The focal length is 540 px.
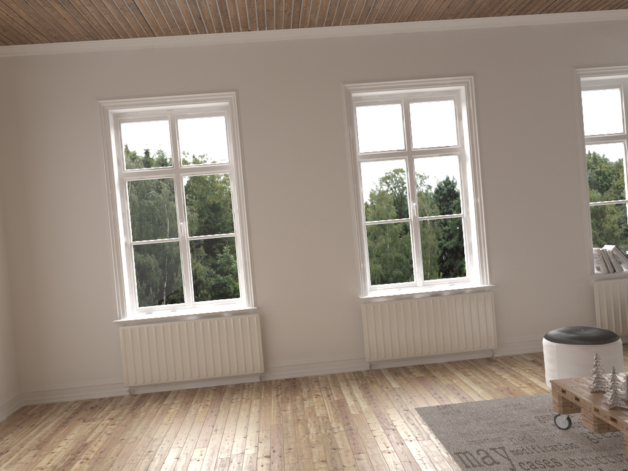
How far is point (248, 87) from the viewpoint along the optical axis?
484 centimetres

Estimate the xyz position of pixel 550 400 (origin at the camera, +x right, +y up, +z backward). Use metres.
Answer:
(1.64, -1.15, -3.77)

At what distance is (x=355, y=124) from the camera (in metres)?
5.09

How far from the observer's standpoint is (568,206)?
5.07m

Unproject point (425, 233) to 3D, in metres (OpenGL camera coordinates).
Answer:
(1.07, 0.01, -5.19)

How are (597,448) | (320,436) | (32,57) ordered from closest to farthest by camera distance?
(597,448)
(320,436)
(32,57)

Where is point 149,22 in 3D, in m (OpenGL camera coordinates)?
(-1.32, 1.72, -4.38)

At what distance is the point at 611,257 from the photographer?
509 centimetres

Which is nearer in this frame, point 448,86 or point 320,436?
point 320,436

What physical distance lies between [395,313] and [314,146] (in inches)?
65.5

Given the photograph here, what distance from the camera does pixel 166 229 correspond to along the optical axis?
5.02m

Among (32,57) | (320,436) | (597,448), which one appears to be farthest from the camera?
(32,57)

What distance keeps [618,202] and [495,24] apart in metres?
2.10

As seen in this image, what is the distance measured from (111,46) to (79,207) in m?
1.42

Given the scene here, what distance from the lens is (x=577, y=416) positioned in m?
3.46

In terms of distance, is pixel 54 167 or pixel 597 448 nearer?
pixel 597 448

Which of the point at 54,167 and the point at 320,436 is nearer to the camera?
the point at 320,436

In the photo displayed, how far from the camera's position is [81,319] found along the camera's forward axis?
477cm

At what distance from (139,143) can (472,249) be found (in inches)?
129

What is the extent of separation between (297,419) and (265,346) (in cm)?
115

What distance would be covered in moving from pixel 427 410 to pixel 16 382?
348 cm

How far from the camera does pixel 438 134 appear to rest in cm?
519

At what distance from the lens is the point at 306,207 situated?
16.1 ft
